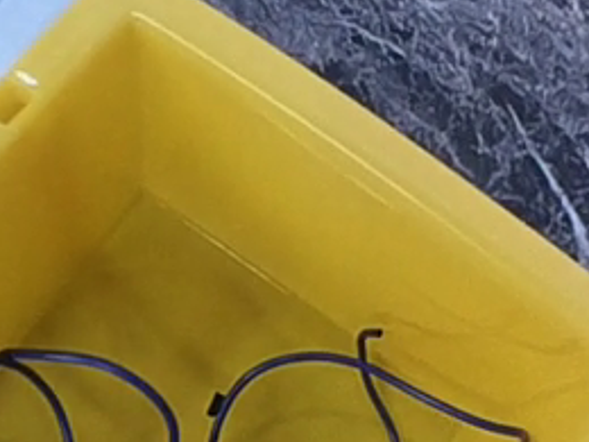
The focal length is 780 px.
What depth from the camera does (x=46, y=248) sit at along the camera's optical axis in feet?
0.512

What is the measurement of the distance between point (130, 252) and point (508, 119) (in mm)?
117

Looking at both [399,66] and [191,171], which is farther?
[399,66]

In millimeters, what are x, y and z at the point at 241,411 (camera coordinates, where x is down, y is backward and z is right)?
(45, -180, -12)

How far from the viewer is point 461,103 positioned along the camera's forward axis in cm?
22.4

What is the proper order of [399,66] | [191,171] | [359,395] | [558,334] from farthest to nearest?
[399,66] → [359,395] → [191,171] → [558,334]

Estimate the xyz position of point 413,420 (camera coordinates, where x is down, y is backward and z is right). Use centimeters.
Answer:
(4.8, -18.5, 3.0)

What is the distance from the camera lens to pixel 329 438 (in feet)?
0.592

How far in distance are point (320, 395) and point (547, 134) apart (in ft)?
0.345

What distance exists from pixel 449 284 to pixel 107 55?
7.0 cm

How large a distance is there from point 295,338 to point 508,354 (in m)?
0.063

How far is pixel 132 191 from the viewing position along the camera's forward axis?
0.185 metres

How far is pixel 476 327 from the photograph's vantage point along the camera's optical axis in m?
0.137

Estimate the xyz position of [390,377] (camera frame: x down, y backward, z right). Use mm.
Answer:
(36, -177, 23)

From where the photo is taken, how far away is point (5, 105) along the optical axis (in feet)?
0.386

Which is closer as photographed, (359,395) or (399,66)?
(359,395)

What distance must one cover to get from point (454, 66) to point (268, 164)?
0.109 metres

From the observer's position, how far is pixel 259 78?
0.122 metres

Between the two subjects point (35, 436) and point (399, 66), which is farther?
point (399, 66)

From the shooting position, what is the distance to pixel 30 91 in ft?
0.385

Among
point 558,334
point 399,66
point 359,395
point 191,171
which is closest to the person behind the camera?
point 558,334

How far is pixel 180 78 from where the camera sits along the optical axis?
132mm
